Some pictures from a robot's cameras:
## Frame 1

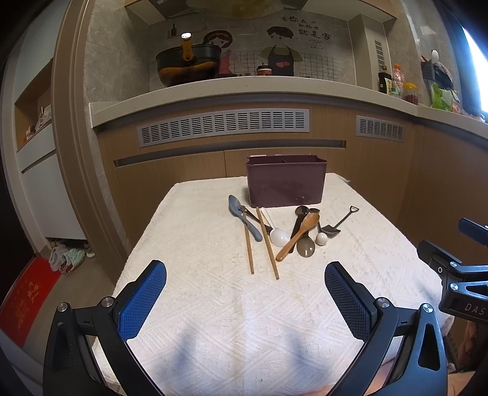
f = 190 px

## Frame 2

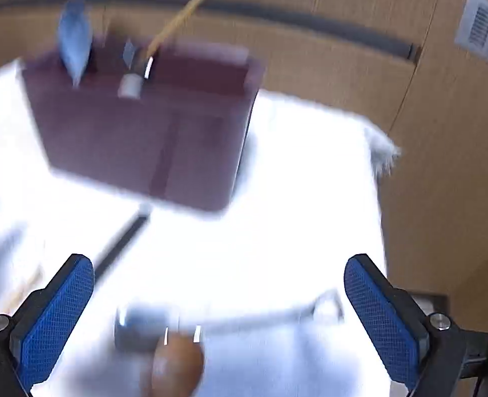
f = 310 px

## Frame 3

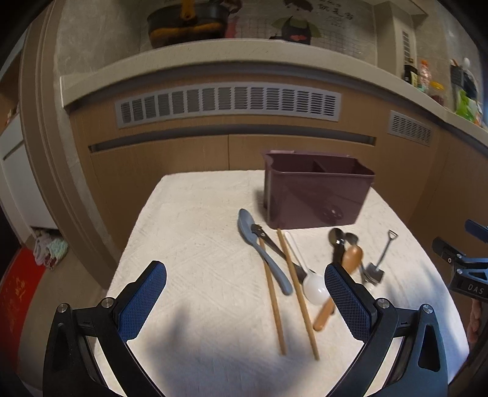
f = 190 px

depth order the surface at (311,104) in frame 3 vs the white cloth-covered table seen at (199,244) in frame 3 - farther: surface at (311,104) in frame 3
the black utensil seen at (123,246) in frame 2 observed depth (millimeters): 221
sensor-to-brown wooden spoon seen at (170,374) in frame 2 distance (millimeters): 156
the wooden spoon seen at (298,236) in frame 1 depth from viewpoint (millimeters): 317
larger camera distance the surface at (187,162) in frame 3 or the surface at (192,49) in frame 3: surface at (187,162) in frame 3
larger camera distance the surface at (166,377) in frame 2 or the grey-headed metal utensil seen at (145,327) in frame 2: grey-headed metal utensil seen at (145,327) in frame 2
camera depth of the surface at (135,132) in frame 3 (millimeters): 405
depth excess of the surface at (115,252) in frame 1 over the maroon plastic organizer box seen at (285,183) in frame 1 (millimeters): 240
